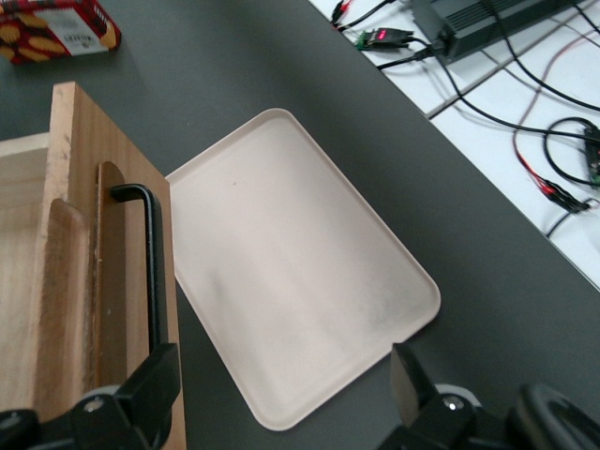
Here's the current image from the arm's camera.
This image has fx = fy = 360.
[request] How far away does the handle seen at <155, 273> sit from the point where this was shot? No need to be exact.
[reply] approx. 23 centimeters
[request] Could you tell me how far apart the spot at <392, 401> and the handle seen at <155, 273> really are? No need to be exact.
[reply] approx. 32 centimeters
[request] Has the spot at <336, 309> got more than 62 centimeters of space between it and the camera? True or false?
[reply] false
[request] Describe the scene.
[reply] A pale, rounded rectangular tray lies on a dark grey surface, next to a wooden piece with a black handle. A red package sits in the top left corner, and cables and electronics lie on a white surface at the top right. Black gripper fingers show along the bottom edge.
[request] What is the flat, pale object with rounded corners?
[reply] A tray
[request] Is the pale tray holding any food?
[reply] No, the tray is empty.
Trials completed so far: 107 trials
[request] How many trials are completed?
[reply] 107 trials
